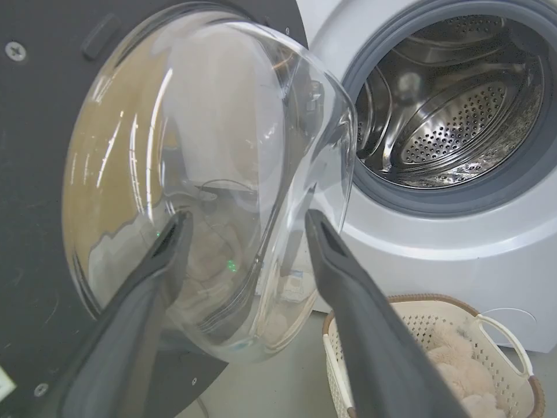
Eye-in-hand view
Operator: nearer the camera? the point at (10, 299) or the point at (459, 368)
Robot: The point at (10, 299)
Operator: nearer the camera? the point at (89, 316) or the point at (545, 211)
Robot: The point at (89, 316)
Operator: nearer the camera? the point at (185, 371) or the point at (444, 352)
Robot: The point at (185, 371)
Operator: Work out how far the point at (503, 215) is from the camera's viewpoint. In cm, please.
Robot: Approximately 51 centimetres
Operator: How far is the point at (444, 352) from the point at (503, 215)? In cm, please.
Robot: Approximately 26 centimetres
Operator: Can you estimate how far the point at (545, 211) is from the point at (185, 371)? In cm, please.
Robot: Approximately 60 centimetres
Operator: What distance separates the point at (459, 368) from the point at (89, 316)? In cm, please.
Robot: Approximately 56 centimetres
